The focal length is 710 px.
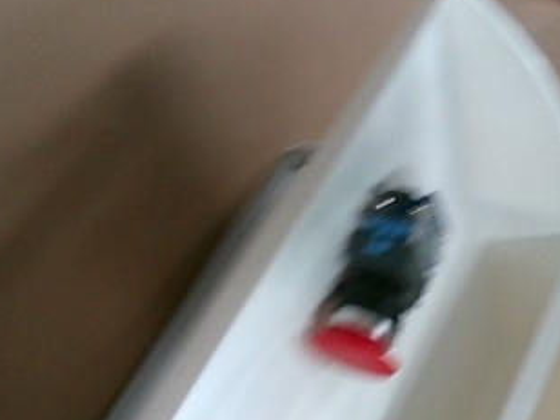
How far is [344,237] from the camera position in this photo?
311 millimetres

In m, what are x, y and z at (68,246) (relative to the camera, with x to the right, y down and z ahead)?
(-0.109, 0.019, 0.367)

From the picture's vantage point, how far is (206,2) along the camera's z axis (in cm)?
40.9

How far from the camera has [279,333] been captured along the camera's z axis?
29.0cm

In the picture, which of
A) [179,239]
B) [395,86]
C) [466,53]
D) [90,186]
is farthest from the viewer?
[179,239]

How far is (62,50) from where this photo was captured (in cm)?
33.9

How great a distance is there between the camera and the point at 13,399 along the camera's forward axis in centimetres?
36.1

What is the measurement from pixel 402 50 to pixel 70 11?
0.155 m

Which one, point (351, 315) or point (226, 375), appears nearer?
point (226, 375)

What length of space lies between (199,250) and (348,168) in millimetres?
190

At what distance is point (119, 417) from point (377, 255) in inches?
7.93

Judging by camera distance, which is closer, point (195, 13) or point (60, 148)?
point (60, 148)

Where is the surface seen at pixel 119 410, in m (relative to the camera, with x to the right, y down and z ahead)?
(-0.096, 0.120, 0.417)

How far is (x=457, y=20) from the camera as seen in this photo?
0.321 m

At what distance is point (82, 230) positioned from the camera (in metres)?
0.373

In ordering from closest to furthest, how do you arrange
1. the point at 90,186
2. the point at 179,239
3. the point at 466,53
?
the point at 466,53 → the point at 90,186 → the point at 179,239

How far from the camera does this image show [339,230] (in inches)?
11.99

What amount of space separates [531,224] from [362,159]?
0.169 meters

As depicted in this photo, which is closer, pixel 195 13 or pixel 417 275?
pixel 417 275

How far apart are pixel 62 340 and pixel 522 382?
244 mm

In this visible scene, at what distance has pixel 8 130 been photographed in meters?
0.325

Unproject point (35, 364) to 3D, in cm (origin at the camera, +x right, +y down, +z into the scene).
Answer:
(-12.8, 8.1, 36.8)

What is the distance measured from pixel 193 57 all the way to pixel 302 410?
20.8 cm
